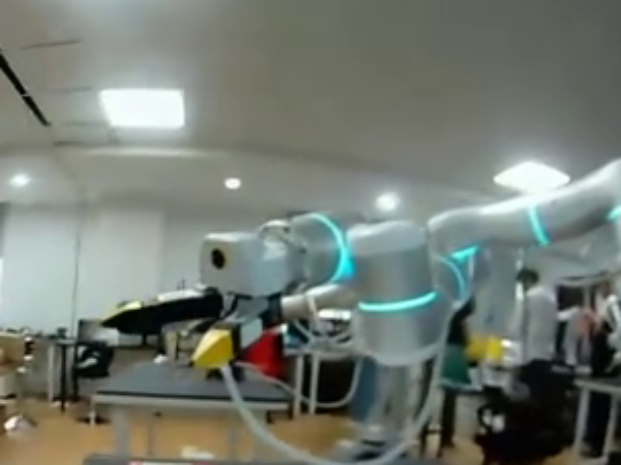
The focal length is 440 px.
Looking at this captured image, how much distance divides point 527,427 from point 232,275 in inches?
93.26

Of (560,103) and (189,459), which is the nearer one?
(189,459)

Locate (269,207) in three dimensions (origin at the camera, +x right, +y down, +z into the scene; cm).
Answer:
(-51.0, -31.5, 552.3)

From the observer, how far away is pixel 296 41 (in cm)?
246.3

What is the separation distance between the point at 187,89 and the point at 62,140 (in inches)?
56.27

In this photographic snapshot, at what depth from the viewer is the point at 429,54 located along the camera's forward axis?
2489 mm

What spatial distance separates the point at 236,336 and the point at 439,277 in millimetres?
372

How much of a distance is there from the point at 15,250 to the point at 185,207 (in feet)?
6.837

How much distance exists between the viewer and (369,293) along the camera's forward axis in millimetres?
527

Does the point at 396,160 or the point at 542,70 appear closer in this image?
the point at 542,70

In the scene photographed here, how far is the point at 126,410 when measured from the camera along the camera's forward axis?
130.5 cm

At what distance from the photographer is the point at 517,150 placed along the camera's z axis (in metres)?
3.658

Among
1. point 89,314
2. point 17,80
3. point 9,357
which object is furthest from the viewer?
point 89,314

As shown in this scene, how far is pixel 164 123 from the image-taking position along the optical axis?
337.0 centimetres

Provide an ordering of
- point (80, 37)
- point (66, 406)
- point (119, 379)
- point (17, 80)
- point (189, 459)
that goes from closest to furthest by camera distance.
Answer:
1. point (189, 459)
2. point (119, 379)
3. point (80, 37)
4. point (17, 80)
5. point (66, 406)

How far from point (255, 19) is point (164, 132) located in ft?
5.591

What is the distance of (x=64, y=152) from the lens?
3465 millimetres

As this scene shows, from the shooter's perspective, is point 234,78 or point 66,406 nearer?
point 234,78

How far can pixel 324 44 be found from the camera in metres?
2.474

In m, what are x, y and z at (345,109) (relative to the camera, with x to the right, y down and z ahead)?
(0.295, -0.964, 3.301)

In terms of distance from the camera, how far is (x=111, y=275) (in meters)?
4.528

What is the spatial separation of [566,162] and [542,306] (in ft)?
4.873

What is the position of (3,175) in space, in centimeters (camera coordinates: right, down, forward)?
(-306.4, -78.4, 366.3)
